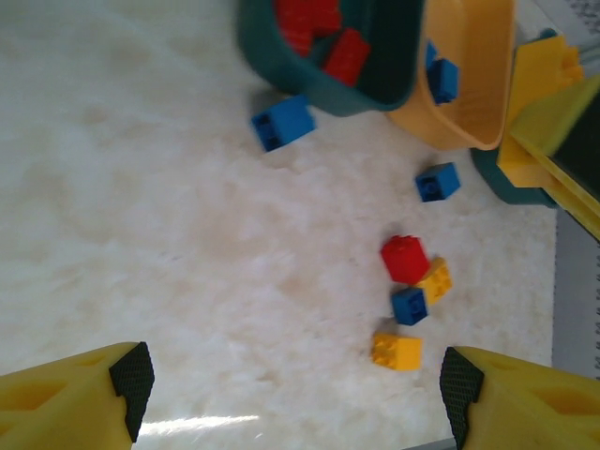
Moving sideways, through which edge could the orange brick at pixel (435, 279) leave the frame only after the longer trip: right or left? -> Left
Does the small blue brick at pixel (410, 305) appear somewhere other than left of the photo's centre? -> Yes
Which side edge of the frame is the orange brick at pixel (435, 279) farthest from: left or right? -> Left
